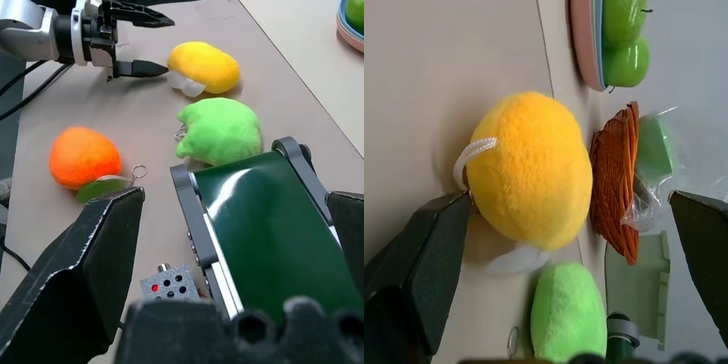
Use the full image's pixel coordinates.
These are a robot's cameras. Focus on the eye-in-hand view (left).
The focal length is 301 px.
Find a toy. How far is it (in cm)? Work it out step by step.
Location: (202, 68)
Opposite edges: (169, 69), (239, 69)
Span in pixels = 239 − 169 = 70 px
Real span ≈ 9.4 cm
Distance = focal length × real span / span in pixels = 301 × 9.4 / 70 = 40.4 cm
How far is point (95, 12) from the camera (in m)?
0.346
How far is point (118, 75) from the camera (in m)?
0.399
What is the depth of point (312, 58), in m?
0.452
